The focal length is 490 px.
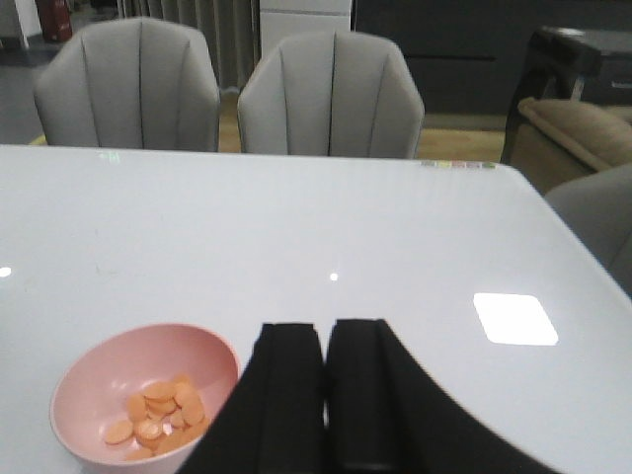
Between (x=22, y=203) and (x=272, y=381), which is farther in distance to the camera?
(x=22, y=203)

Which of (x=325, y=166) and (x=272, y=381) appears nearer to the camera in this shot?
(x=272, y=381)

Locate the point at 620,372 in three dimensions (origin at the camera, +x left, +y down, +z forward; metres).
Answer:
(-0.295, 0.141, 0.470)

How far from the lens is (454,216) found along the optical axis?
727 millimetres

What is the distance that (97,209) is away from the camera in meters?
0.711

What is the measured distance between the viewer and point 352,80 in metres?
1.298

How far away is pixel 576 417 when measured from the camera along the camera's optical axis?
0.423 meters

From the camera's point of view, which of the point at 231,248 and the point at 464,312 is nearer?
the point at 464,312

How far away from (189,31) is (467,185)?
0.914m

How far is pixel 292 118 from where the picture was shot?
131.9 cm

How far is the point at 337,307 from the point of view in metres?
0.537

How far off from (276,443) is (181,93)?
1.350 m

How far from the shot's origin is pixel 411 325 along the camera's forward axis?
51.6cm

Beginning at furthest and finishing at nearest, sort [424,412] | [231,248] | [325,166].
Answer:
[325,166] > [231,248] > [424,412]

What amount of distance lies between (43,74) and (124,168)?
630 millimetres

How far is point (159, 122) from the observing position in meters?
1.377

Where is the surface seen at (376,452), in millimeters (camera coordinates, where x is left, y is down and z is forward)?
(-10, 36, 78)

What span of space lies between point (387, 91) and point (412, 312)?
2.789 ft

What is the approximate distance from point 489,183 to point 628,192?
202 millimetres

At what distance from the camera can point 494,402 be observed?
0.433 metres

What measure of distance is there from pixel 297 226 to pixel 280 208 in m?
0.057

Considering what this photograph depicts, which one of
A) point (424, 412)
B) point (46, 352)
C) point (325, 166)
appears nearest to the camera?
point (424, 412)

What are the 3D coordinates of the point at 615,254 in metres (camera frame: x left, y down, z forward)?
(-0.442, 0.042, 0.717)
